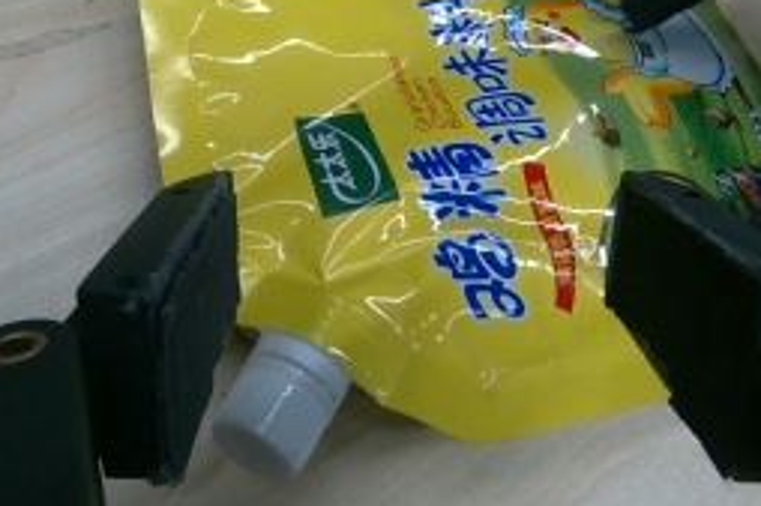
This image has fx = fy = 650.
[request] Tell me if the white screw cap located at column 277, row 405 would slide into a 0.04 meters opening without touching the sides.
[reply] yes
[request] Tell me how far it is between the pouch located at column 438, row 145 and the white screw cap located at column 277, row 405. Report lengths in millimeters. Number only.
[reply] 74
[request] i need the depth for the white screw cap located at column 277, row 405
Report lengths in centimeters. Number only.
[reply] 12.7
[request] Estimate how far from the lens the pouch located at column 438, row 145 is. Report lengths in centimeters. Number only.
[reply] 16.4
